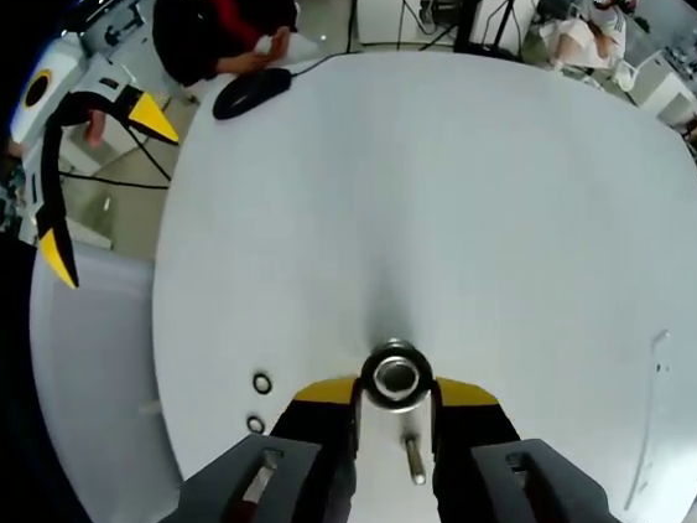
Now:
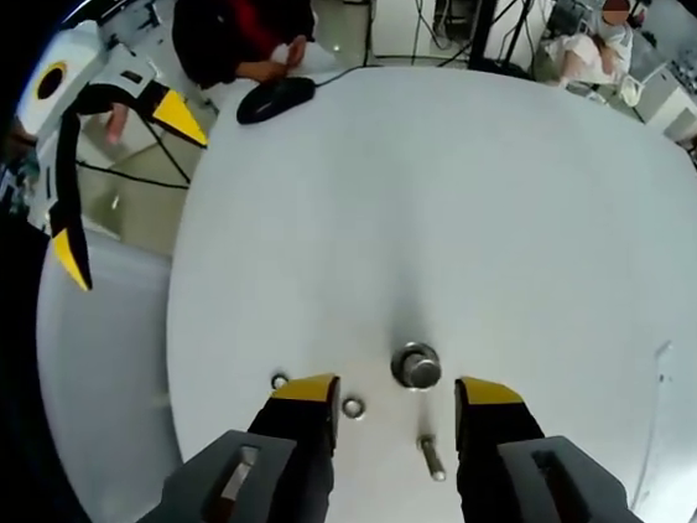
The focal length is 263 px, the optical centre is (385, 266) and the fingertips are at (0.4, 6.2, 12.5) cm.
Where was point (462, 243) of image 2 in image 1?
[447, 236]
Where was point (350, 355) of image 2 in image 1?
[332, 355]
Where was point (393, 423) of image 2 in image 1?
[376, 422]
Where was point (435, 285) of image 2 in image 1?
[418, 282]
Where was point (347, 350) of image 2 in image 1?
[329, 350]
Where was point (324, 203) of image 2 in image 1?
[301, 198]
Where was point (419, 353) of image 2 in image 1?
[399, 354]
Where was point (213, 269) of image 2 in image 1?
[194, 271]
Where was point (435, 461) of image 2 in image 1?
[417, 462]
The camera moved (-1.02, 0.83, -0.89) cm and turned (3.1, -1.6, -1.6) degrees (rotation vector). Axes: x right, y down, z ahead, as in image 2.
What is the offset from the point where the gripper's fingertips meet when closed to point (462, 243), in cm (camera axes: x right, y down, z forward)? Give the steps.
Match in image 1: (447, 236)
Lens distortion: small
With the camera's turn undone = (447, 236) rotated by (-3.1, 1.6, 1.6) degrees = (455, 252)
Parallax in y = 252 − 243 = 9 px, too small to triangulate
Depth ≈ 22.7 cm
Right of the camera ≈ 6.8 cm
Down from the camera ≈ -2.0 cm
From the fingertips = (right, down, depth) − fingertips = (6.8, -2.0, 22.7) − (0.4, 6.2, 12.5) = (6.4, -8.2, 10.2) cm
Between the fingers? no
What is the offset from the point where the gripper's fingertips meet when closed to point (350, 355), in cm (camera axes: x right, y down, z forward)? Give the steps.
Match in image 1: (332, 355)
Lens distortion: too large to triangulate
Depth ≈ 20.0 cm
Right of the camera ≈ -2.8 cm
Down from the camera ≈ 7.1 cm
From the fingertips = (right, down, depth) − fingertips = (-2.8, 7.1, 20.0) − (0.4, 6.2, 12.5) = (-3.2, 0.9, 7.5) cm
Between the fingers? no
